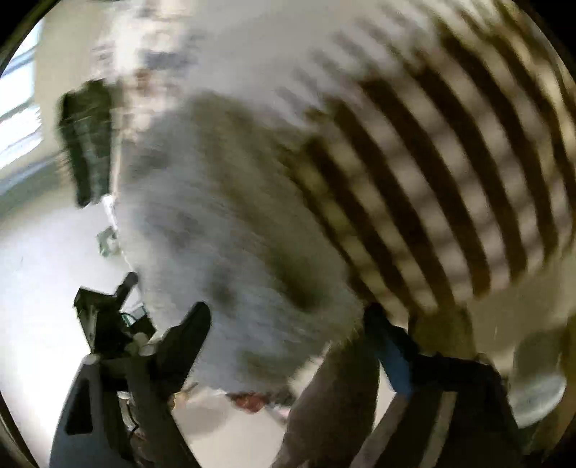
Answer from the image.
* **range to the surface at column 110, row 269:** 1.6 m
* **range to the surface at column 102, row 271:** 1.6 m
